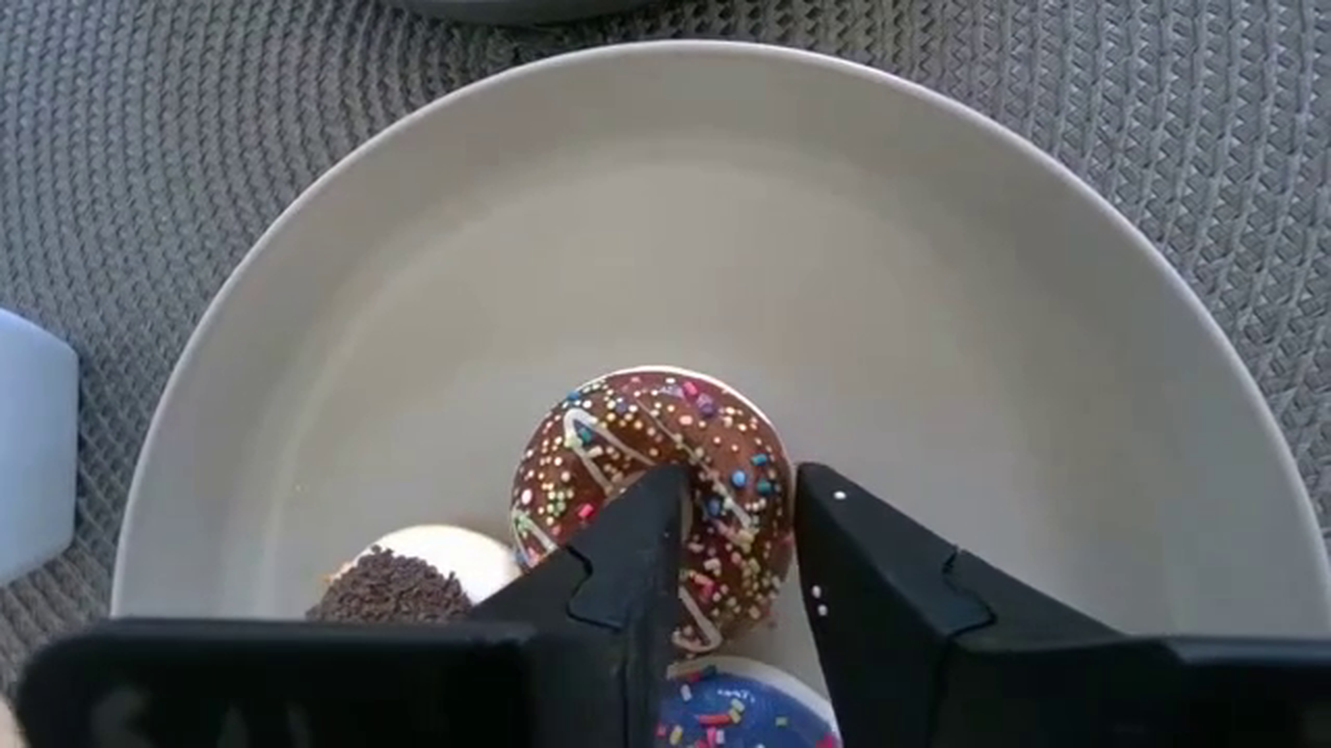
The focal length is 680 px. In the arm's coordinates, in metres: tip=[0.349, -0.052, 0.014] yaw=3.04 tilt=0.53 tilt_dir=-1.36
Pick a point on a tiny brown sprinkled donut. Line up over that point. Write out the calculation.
Tiny brown sprinkled donut: pixel (649, 416)
Spot straight below the gripper: (734, 496)
Offset right in the image ≈ -0.012 m
Offset up in the image ≈ 0.013 m
Image right, in the arm's axes = (cos(yaw), sin(yaw)) = (cos(3.04), sin(3.04)) = (-0.995, 0.101)
Image up, in the arm's axes = (-sin(yaw), cos(yaw)) = (-0.101, -0.995)
Move = offset right * image right + offset up * image up = -0.012 * (-0.995, 0.101) + 0.013 * (-0.101, -0.995) = (0.011, -0.014) m
Goal = tip + move = (0.349, -0.052) + (0.011, -0.014) = (0.360, -0.066) m
Distance to move = sqrt(0.011^2 + (-0.014)^2) = 0.018 m
Lined up to begin with (within 0.02 m)? 0.018 < 0.02, so yes
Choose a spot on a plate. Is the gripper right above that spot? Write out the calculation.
Plate: pixel (722, 208)
Spot straight below the gripper: (734, 496)
Offset right in the image ≈ -0.003 m
Offset up in the image ≈ 0.055 m
Image right, in the arm's axes = (cos(yaw), sin(yaw)) = (cos(3.04), sin(3.04)) = (-0.995, 0.101)
Image up, in the arm's axes = (-sin(yaw), cos(yaw)) = (-0.101, -0.995)
Move = offset right * image right + offset up * image up = -0.003 * (-0.995, 0.101) + 0.055 * (-0.101, -0.995) = (-0.003, -0.055) m
Goal = tip + move = (0.349, -0.052) + (-0.003, -0.055) = (0.346, -0.107) m
Distance to move = sqrt((-0.003)^2 + (-0.055)^2) = 0.055 m
Lined up (within 0.02 m)? 0.055 >= 0.02, so no
